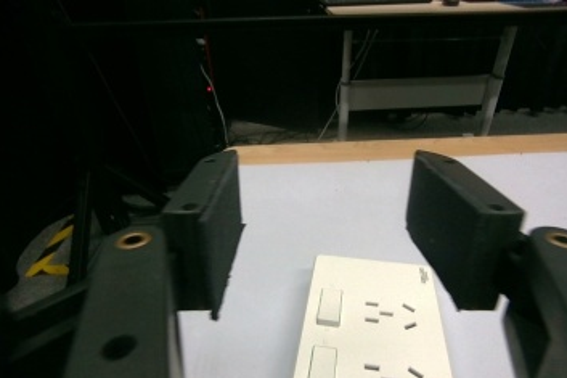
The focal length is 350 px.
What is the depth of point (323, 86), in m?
1.655
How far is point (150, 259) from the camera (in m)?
0.068
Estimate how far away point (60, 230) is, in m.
1.340
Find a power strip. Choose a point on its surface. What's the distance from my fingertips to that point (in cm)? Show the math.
Where the fingertips would meet: at (332, 213), depth ≈ 11.2 cm
Power strip: at (371, 338), depth ≈ 20.1 cm
Ahead = object depth - fingertip depth = 20.1 - 11.2 = 8.9 cm
Right of the fingertips ≈ 3.2 cm
Down from the fingertips ≈ 7.8 cm
Distance = sqrt(ahead^2 + right^2 + down^2) = sqrt(8.9^2 + 3.2^2 + 7.8^2) = 12.3 cm
